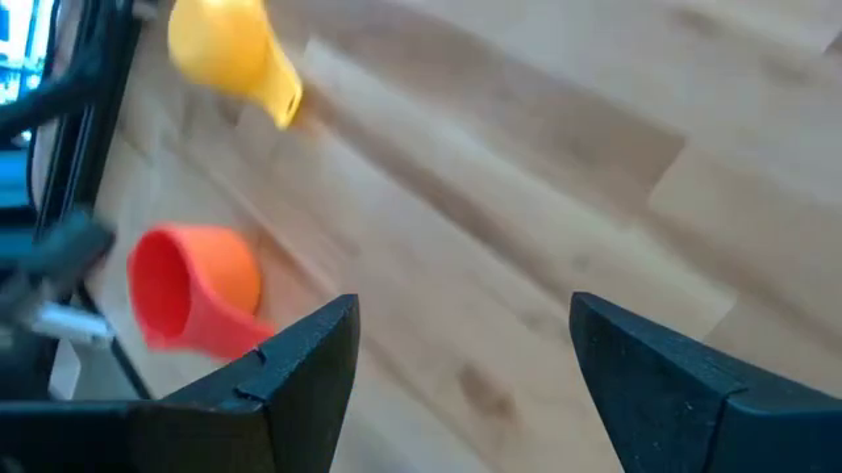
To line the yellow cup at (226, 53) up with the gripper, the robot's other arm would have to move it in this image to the right.
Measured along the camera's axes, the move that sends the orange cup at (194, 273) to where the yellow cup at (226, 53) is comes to 0.7cm right, 14.7cm up and 2.7cm forward.
